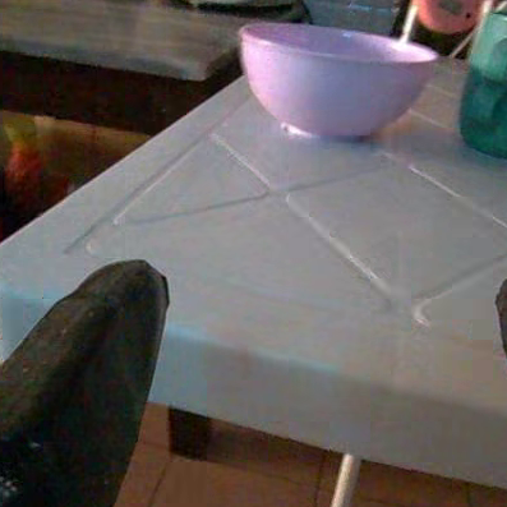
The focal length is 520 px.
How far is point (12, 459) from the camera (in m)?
0.056
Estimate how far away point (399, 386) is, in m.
0.154
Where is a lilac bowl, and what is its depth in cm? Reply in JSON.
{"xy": [330, 81], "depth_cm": 31.9}
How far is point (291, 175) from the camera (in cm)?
28.6
